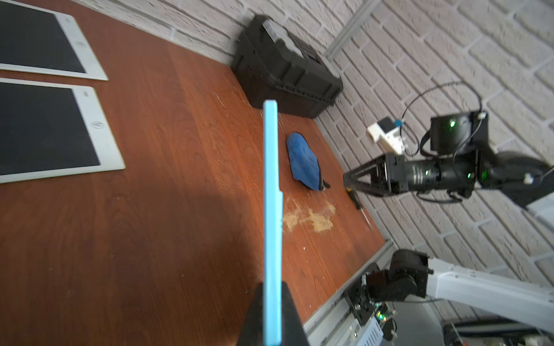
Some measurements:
If this photo were rotated a quarter turn clockwise, which part would the tablet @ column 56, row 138 end up in, top or bottom? -> top
Which half of the photo would a careless crop have to discard to lose the tablet, left or right? -> left
